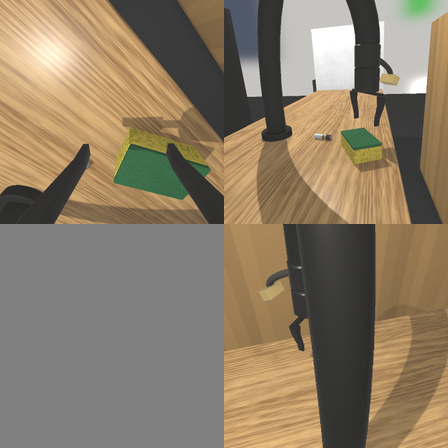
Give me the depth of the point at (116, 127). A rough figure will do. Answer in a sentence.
The photo places the point at (116, 127) at a depth of 17 cm.
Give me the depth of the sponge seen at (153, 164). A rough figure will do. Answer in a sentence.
The photo places the sponge seen at (153, 164) at a depth of 14 cm.
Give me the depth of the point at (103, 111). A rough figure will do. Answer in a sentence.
The photo places the point at (103, 111) at a depth of 16 cm.
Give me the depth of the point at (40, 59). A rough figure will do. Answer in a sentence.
The photo places the point at (40, 59) at a depth of 14 cm.
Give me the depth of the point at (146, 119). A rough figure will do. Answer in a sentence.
The photo places the point at (146, 119) at a depth of 16 cm.
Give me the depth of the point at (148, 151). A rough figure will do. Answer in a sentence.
The photo places the point at (148, 151) at a depth of 13 cm.
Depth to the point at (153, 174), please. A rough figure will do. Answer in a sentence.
The range from the camera to the point at (153, 174) is 15 cm.
